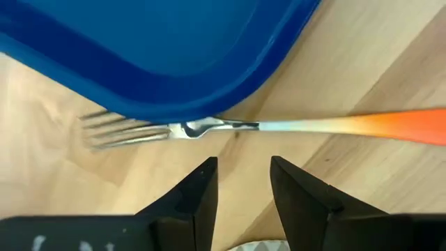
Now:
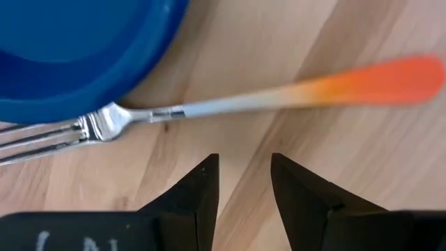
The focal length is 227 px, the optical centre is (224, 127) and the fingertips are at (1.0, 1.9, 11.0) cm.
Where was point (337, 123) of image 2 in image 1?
[377, 152]
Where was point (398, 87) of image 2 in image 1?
[437, 130]
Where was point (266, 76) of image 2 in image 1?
[325, 108]
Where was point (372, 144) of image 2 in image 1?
[404, 172]
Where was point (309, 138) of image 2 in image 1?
[351, 160]
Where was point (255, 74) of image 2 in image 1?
[316, 105]
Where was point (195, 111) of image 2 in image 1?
[267, 126]
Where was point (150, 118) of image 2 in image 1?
[227, 126]
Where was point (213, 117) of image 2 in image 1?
[279, 133]
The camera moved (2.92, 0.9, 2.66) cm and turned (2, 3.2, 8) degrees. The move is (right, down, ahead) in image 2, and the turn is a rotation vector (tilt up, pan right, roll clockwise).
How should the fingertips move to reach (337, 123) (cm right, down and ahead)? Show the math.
Same point in image 1: (377, 152)
Lens distortion: small
Without the rotation = (377, 152) rotated by (-2, -3.2, -8) degrees = (362, 139)
Shift in x = 362 − 337 = 25 px
Pixels from centre = 362 − 224 = 138 px
Depth = (focal length × move right − pixels from centre × move ahead) / shift = (227 × 2.92 − 138 × 2.66) / 25 = (662.84 − 367.08) / 25 = 295.76 / 25 = 11.8 cm
Right of the camera = (x − centre x) × depth / focal length = (337 − 224) × 11.8 / 227 = 5.9 cm
Down from the camera = (y − centre y) × depth / focal length = (123 − 127) × 11.8 / 227 = -0.2 cm
Offset = (right, down, depth) − fingertips = (5.9, -0.2, 11.8) − (1.0, 1.9, 11.0) = (4.9, -2.1, 0.8) cm
Would closing now pinch that exact spot? no
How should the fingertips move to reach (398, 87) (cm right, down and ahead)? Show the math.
Same point in image 1: (437, 130)
Lens distortion: small
Without the rotation = (437, 130) rotated by (-2, -3.2, -8) degrees = (413, 110)
Shift in y = 110 − 87 = 23 px
Pixels from centre = 110 − 127 = -17 px
Depth = (focal length × move down − pixels from centre × move ahead) / shift = (227 × 0.9 − (-17) × 2.66) / 23 = (204.3 − (-45.22)) / 23 = 249.52 / 23 = 10.8 cm
Right of the camera = (x − centre x) × depth / focal length = (398 − 224) × 10.8 / 227 = 8.3 cm
Down from the camera = (y − centre y) × depth / focal length = (87 − 127) × 10.8 / 227 = -1.9 cm
Offset = (right, down, depth) − fingertips = (8.3, -1.9, 10.8) − (1.0, 1.9, 11.0) = (7.3, -3.8, -0.2) cm
Would closing now pinch that exact spot? no
